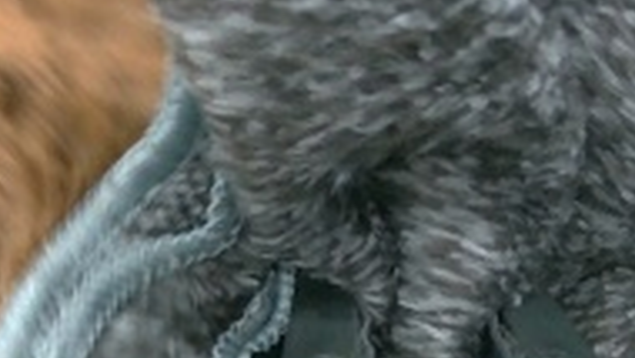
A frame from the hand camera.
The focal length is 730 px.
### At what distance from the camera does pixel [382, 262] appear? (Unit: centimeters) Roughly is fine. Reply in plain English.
Estimated at 9 cm.

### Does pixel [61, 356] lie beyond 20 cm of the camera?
no

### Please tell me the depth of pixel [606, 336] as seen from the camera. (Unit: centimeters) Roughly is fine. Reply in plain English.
Depth: 10 cm.

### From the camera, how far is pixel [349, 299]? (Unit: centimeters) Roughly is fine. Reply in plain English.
Its depth is about 9 cm.

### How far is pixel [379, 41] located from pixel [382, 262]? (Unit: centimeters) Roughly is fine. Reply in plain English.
Roughly 3 cm.

